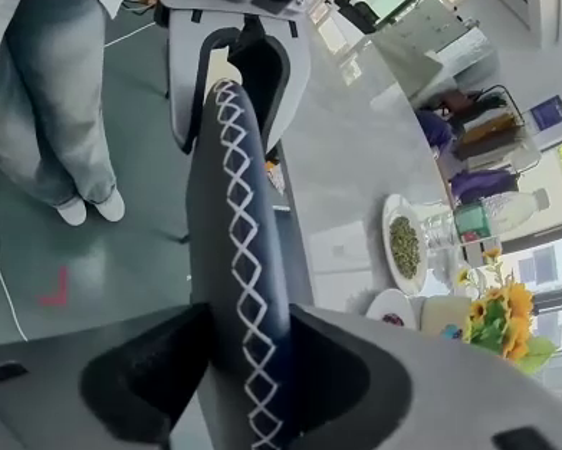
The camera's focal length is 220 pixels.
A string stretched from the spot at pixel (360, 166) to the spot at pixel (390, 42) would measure 3582 mm.
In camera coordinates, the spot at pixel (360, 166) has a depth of 305 mm.
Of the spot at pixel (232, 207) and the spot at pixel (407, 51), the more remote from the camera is the spot at pixel (407, 51).
